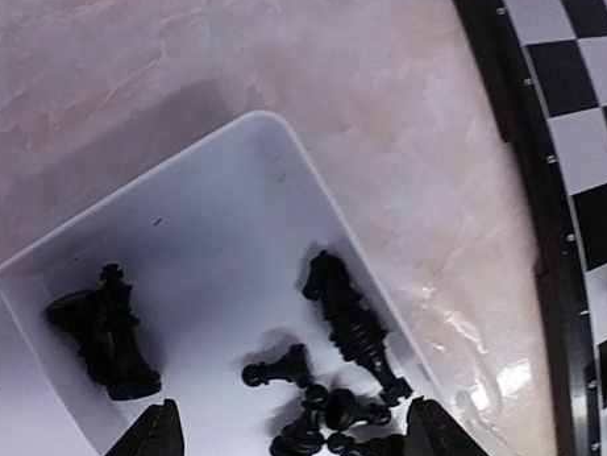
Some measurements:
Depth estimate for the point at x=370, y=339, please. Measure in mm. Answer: 152 mm
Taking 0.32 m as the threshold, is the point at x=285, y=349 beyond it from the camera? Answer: nope
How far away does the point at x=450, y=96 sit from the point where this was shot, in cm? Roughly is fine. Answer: 18 cm
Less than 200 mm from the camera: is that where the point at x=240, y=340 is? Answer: yep
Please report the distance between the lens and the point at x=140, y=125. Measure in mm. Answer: 162 mm
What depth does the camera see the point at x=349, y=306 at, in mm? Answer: 156 mm
